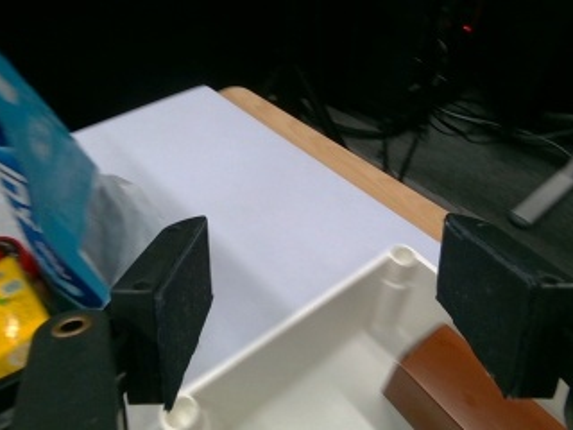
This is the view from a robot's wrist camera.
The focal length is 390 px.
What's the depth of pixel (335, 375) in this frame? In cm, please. 29.2 cm
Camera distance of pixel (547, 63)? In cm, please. 136.2 cm
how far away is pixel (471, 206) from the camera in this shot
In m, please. 1.373 m
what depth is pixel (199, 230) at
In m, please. 0.091 m
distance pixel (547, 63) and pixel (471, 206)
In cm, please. 57.8 cm
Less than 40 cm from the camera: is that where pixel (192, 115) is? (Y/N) N
